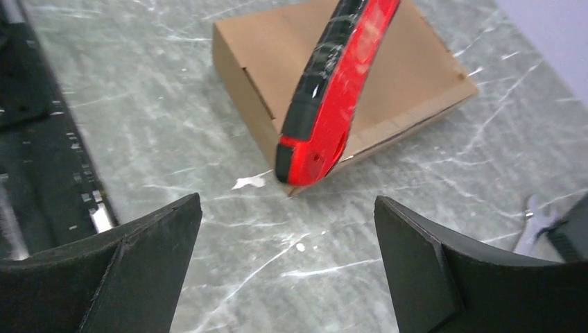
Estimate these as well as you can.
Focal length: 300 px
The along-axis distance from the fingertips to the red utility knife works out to 26mm.
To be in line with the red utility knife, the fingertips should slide 16mm to the right.
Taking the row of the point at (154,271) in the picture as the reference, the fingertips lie above it.
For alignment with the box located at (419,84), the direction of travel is right.
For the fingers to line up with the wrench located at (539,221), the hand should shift 318mm to the right.
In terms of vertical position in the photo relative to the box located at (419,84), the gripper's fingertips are further down.
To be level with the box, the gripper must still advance 206mm.
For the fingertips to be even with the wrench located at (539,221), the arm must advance 113mm.
